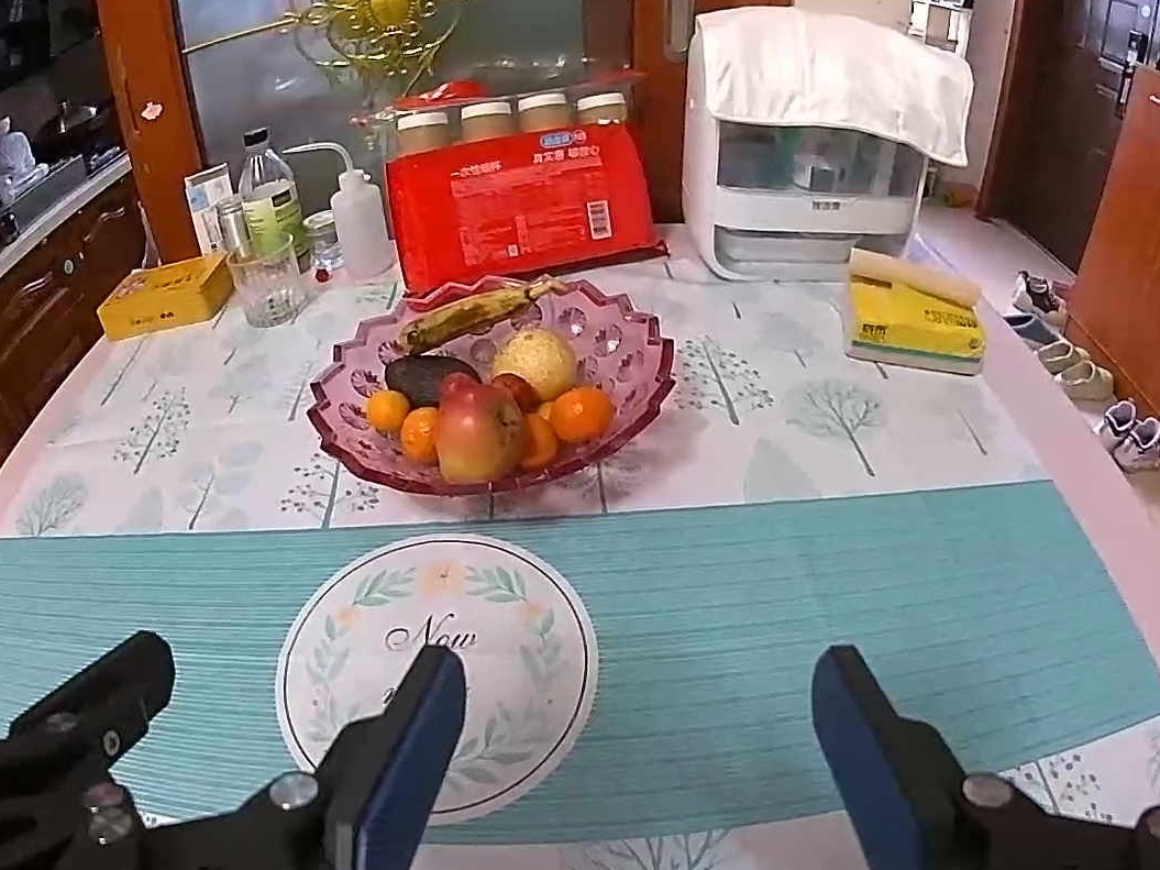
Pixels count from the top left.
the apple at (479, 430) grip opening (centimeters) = 6
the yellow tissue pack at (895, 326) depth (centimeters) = 58
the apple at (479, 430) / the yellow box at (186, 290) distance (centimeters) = 54
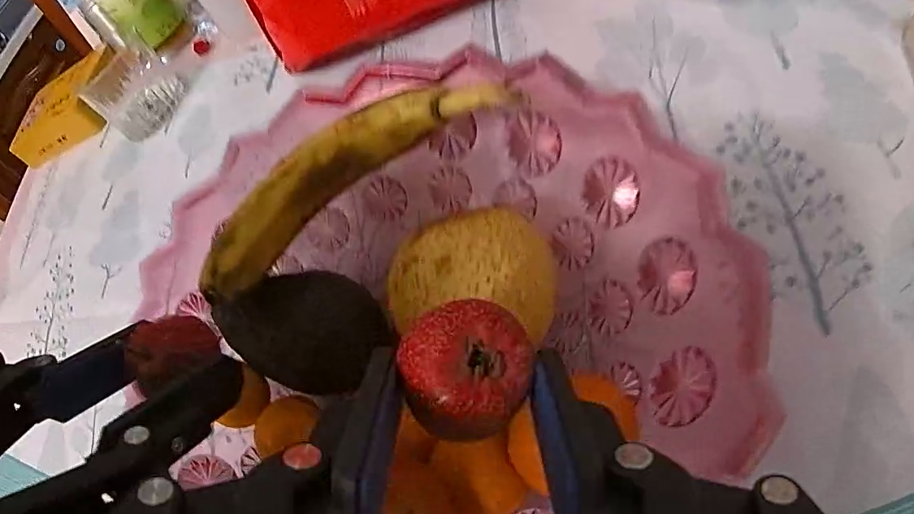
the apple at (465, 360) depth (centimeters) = 10
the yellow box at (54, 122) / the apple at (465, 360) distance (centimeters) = 57
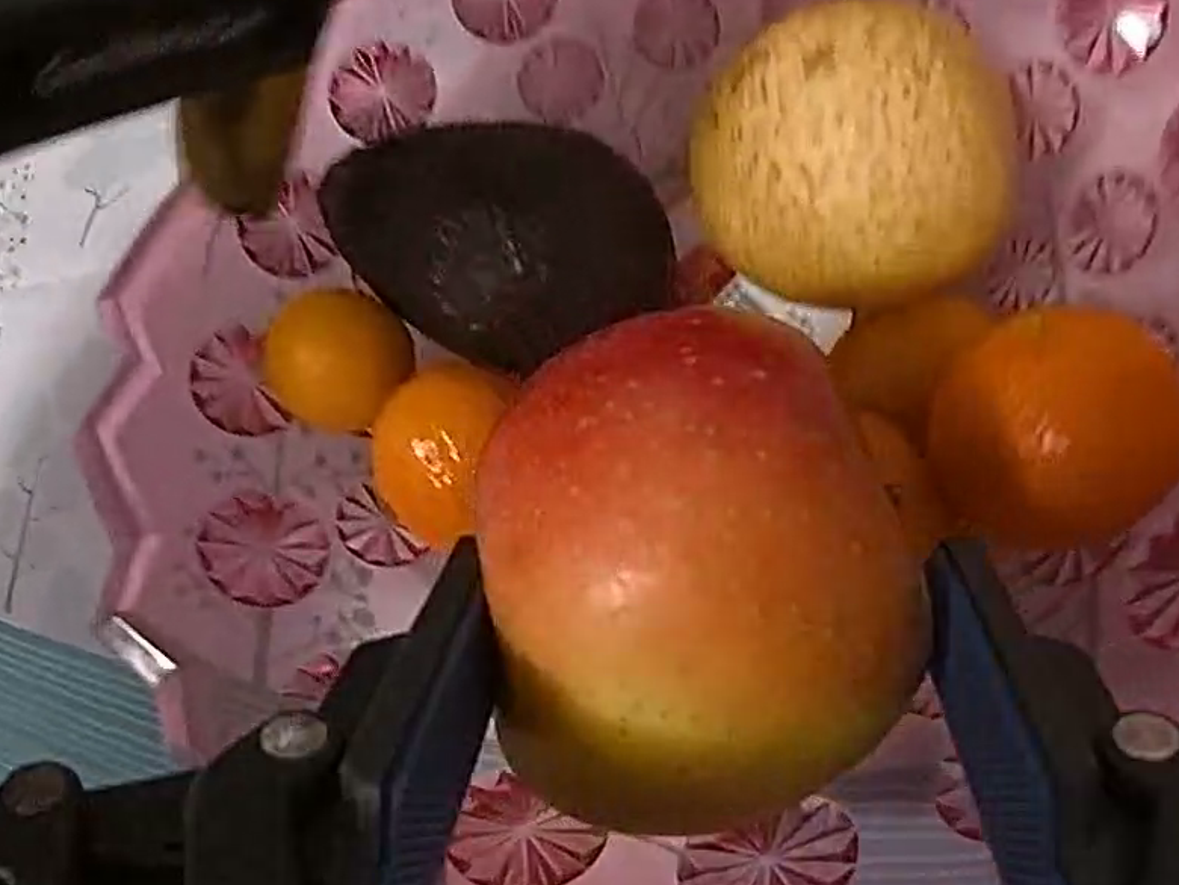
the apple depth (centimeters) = 9
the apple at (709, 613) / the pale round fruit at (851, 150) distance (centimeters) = 9
